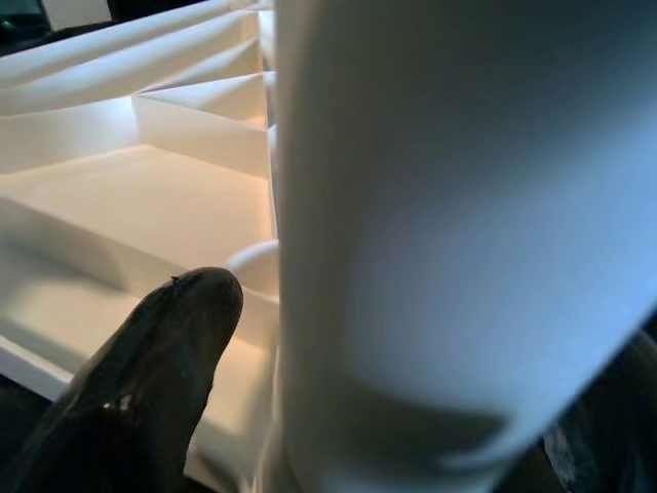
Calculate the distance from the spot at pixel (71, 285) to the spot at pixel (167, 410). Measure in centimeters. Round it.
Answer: Straight line: 11 cm.
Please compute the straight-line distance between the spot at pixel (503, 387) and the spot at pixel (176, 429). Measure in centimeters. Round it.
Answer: 5 cm or so.
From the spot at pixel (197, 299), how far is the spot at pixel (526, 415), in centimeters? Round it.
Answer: ~6 cm
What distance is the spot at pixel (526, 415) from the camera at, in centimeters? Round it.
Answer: Its depth is about 6 cm.
